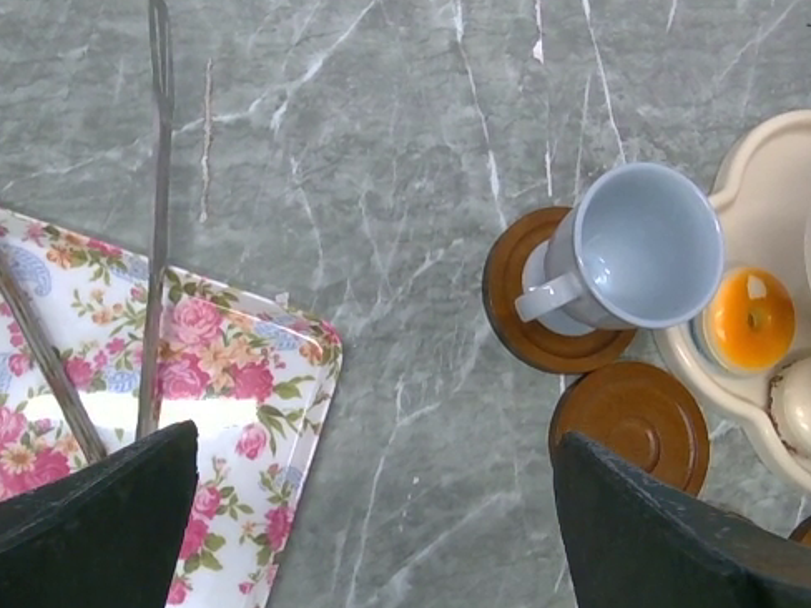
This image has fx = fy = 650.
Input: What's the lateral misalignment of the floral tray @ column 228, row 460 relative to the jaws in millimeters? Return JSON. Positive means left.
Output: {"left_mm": 93}
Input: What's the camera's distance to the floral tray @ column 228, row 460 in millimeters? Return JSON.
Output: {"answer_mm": 370}
